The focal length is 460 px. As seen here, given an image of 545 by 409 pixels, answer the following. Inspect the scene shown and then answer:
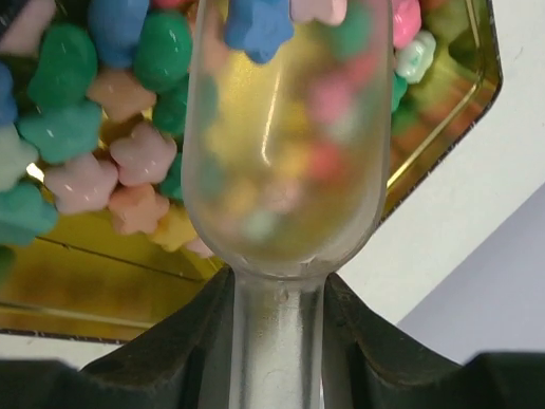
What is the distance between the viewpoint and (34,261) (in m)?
0.139

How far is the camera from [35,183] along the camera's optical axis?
0.464 ft

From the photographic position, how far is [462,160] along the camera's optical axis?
0.355m

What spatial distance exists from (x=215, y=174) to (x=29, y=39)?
0.195 ft

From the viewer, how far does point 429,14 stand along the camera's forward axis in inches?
7.70

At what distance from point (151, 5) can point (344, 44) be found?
0.058 m

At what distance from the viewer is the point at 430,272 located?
486 mm

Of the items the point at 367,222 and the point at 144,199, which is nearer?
the point at 367,222

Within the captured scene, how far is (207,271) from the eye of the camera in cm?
21.0

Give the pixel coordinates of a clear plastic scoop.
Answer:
(288,157)

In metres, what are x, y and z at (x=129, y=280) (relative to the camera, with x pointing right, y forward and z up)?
(-0.052, 0.168, -0.028)

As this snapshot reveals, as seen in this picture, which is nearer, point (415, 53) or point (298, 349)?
point (298, 349)

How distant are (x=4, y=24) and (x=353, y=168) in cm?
8.6

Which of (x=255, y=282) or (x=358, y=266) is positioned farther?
(x=358, y=266)

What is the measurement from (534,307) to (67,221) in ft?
1.735

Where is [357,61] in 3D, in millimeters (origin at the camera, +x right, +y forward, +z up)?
(23, 127, 39)

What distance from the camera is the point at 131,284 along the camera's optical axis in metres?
0.167

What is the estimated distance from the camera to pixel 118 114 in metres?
0.147
